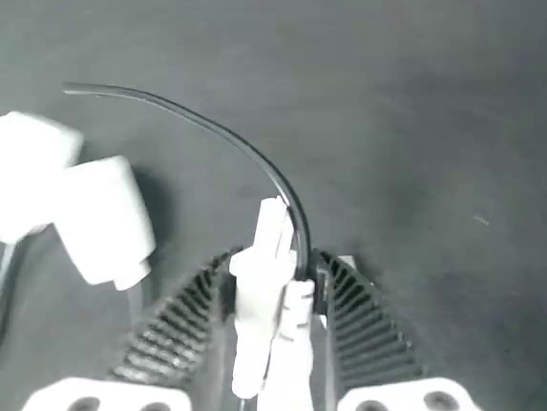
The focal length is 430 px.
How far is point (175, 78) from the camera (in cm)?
20.7
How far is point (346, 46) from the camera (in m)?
0.19
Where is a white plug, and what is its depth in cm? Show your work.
Pixel: (100, 216)
Edge pixels: (81, 166), (126, 287)
Size in pixels = sqrt((126 - 81)^2 + (287 - 166)^2) = 129 px
Actual size: about 6.0 cm
Depth = focal length * actual size / size in pixels = 430 * 6.0 / 129 = 20.0 cm
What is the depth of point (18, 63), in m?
0.22
